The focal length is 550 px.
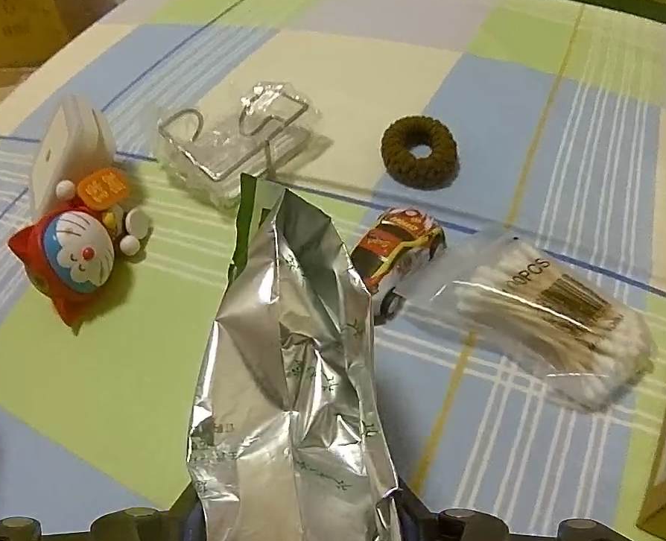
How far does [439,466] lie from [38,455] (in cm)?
15.7

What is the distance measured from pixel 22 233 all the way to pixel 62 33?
2.990 ft

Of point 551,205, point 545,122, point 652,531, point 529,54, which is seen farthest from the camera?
point 529,54

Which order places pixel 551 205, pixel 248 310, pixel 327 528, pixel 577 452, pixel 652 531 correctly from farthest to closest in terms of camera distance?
pixel 551 205 > pixel 577 452 > pixel 652 531 > pixel 248 310 > pixel 327 528

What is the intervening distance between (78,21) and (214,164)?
0.897m

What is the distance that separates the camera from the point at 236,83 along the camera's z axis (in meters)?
0.355

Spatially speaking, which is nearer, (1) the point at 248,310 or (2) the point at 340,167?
(1) the point at 248,310

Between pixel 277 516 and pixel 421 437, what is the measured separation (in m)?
0.098

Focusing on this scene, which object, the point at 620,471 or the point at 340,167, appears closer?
the point at 620,471

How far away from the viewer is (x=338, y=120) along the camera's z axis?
1.035 feet

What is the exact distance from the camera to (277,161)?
28.6cm

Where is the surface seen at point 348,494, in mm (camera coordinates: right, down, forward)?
(3, 45, 106)

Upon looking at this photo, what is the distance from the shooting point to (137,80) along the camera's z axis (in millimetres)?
377

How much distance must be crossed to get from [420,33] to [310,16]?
0.295 feet

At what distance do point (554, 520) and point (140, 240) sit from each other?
222mm

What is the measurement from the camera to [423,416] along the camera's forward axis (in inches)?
7.67

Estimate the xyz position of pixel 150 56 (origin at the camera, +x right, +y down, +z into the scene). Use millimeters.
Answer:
(-139, -172, 400)

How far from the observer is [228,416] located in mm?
115

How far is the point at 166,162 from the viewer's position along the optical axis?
0.944 ft

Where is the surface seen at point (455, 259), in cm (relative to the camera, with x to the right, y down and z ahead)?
(5.3, -0.5, 23.7)

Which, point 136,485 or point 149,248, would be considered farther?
point 149,248

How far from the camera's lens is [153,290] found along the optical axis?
0.244m

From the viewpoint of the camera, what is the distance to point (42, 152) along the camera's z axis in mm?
279
